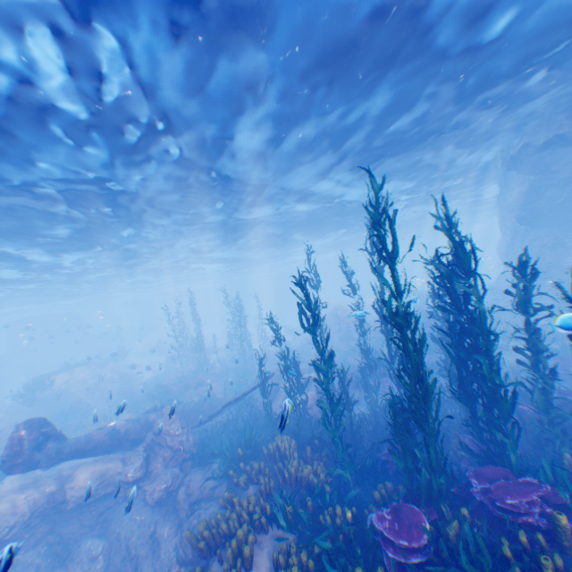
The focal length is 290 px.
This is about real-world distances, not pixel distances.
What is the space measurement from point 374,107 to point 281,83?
13.5ft

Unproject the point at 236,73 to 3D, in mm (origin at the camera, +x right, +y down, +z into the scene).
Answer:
(-1390, -5949, 8016)

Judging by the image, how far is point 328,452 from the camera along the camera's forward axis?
376 inches

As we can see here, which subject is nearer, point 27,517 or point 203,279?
point 27,517

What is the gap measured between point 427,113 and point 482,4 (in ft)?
15.3

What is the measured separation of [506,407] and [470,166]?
18611mm

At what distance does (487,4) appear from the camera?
7.34 m

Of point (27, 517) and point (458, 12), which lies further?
point (27, 517)

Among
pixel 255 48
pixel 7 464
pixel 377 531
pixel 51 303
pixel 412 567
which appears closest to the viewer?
pixel 412 567

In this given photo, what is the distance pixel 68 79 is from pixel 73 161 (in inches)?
163

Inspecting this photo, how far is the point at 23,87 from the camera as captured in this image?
7.17m

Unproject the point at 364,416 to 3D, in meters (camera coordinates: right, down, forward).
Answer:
(3.15, 5.23, 11.51)

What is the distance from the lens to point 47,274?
2720 centimetres

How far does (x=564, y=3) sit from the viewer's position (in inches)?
306

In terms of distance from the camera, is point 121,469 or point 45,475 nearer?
point 121,469

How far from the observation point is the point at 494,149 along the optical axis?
1731 cm

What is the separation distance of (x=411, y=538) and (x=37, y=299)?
52.0 meters

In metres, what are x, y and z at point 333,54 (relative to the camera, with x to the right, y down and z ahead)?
(1.34, -6.47, 8.01)

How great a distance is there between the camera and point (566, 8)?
7.95 m

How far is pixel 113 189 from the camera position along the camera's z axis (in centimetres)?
1318

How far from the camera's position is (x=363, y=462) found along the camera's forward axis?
8992 mm

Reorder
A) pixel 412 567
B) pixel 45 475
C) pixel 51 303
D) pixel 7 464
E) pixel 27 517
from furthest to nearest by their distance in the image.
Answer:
pixel 51 303 > pixel 45 475 > pixel 27 517 > pixel 7 464 > pixel 412 567

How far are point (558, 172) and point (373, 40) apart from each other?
1634 cm
